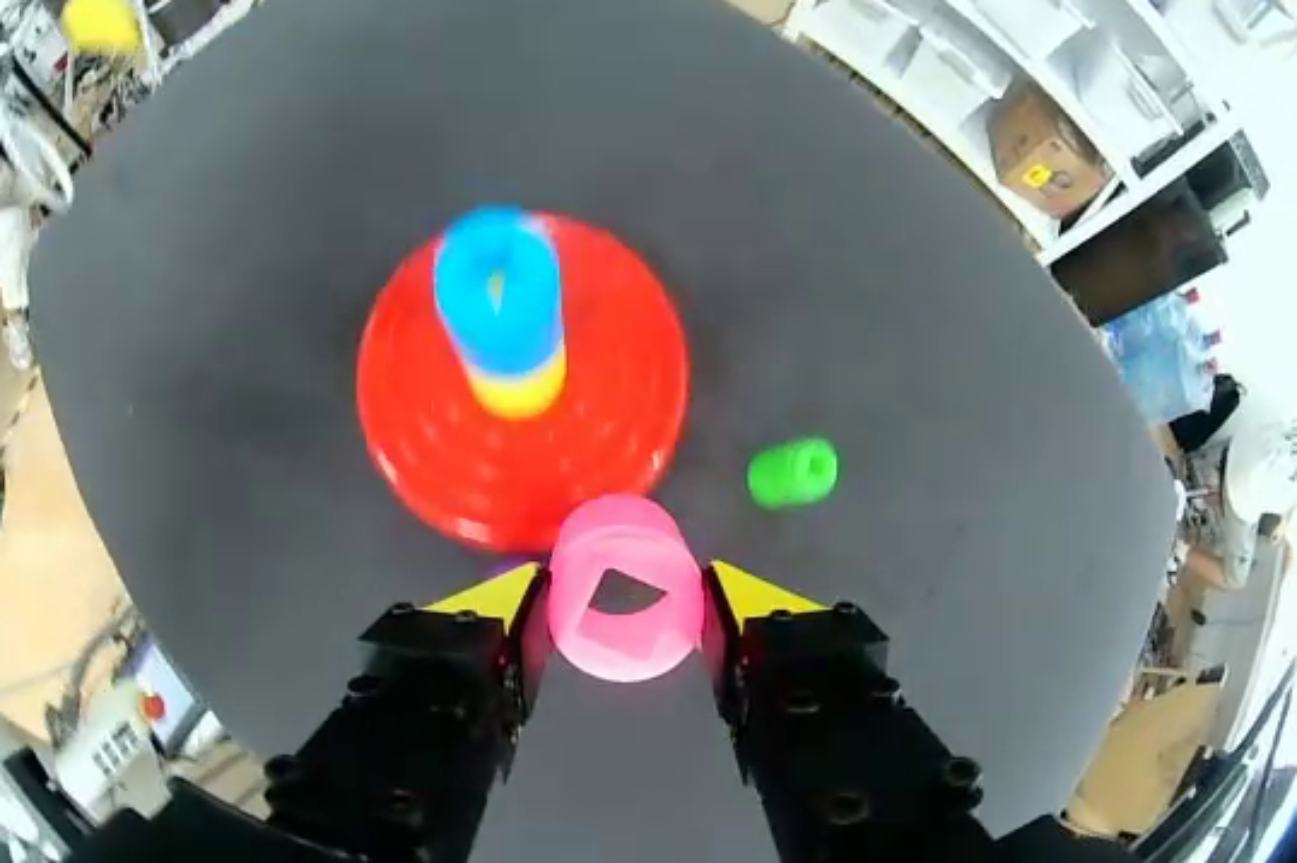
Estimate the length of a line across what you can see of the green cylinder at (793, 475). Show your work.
Physical span ≈ 2.9 cm
Edges: (786, 445), (801, 504)
Span in pixels = sqrt((801 - 786)^2 + (504 - 445)^2) = 61 px
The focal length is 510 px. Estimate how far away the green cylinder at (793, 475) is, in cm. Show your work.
Depth = focal length * physical span / span in pixels = 510 * 2.9 / 61 = 24.2 cm
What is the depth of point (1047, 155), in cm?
98.5
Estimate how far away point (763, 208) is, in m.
0.313
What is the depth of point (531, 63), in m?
0.316
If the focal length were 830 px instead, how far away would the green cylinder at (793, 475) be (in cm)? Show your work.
Depth = focal length * physical span / span in pixels = 830 * 2.9 / 61 = 39.5 cm
